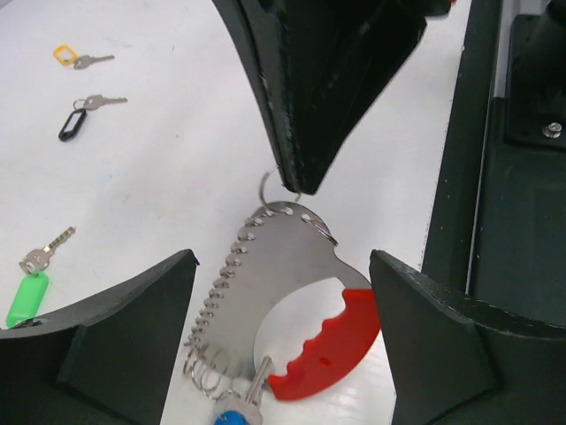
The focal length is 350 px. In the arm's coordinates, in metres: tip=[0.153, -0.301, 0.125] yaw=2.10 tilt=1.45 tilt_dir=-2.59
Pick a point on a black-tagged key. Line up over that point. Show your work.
Black-tagged key: at (77, 117)
Where the gripper would land: (288, 282)
Offset right in the picture ~ -0.251 m
Offset up in the picture ~ 0.238 m
Picture right, in the arm's axes = (cos(yaw), sin(yaw)) = (cos(2.10), sin(2.10)) = (-0.505, 0.863)
Picture up, in the arm's axes = (-sin(yaw), cos(yaw)) = (-0.863, -0.505)
Move = offset right * picture right + offset up * picture up = -0.251 * (-0.505, 0.863) + 0.238 * (-0.863, -0.505) = (-0.079, -0.337) m
Target = tip + move = (0.153, -0.301) + (-0.079, -0.337) = (0.074, -0.638) m
Length of the move = sqrt((-0.079)**2 + (-0.337)**2) = 0.346 m
Lined up to begin with (within 0.02 m)? 0.346 >= 0.02, so no
